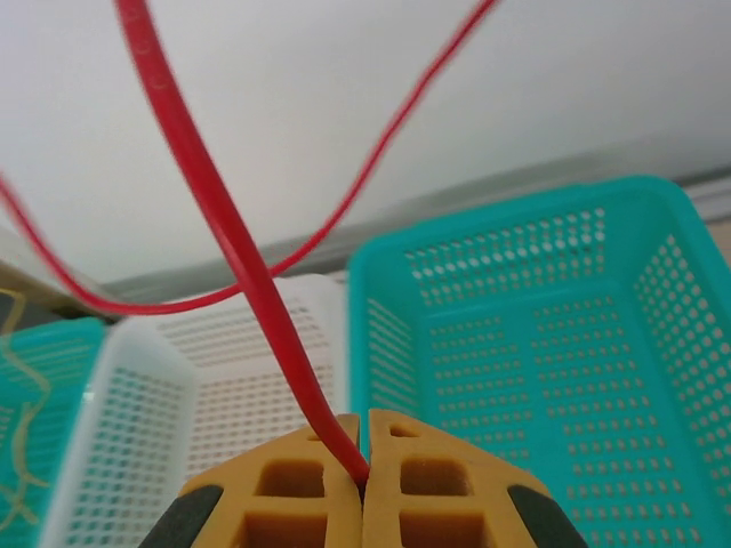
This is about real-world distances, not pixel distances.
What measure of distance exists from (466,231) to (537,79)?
0.448 ft

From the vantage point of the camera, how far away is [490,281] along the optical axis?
42.0cm

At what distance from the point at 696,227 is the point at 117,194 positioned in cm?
52.6

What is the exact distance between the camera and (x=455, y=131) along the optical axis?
16.23 inches

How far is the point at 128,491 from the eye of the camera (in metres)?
0.420

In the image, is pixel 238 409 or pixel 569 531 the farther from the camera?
pixel 238 409

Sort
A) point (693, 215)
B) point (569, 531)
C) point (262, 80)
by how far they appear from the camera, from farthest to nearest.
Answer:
point (262, 80), point (693, 215), point (569, 531)

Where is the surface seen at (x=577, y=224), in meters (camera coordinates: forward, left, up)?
(0.369, -0.177, 0.039)

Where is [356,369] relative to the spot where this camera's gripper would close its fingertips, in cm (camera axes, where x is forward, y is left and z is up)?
(24.8, 0.5, -4.1)

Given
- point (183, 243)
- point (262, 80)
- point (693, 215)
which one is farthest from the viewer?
point (183, 243)

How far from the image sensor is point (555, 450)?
358 millimetres

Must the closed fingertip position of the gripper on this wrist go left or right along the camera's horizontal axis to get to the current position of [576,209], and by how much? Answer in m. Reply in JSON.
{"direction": "right", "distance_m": 0.170}

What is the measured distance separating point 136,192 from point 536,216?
40.2 centimetres

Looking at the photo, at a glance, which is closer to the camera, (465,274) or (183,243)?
(465,274)

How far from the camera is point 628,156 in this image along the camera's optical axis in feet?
1.448

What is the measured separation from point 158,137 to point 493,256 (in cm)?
32.5

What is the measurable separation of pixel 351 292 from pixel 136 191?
0.272 m

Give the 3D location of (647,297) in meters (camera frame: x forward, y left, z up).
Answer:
(0.371, -0.236, -0.022)

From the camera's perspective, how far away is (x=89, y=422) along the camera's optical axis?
0.413 metres

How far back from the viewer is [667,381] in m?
0.350

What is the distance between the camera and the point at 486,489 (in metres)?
0.063

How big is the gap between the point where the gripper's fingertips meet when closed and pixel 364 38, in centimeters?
31.9

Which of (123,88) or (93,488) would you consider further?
(93,488)

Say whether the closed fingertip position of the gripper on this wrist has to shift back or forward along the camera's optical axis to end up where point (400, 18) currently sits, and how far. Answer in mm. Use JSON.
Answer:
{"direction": "forward", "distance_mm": 230}

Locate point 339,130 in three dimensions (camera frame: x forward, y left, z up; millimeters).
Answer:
(409, 21, 128)

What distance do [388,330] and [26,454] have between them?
0.493 metres

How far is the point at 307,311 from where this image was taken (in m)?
0.425
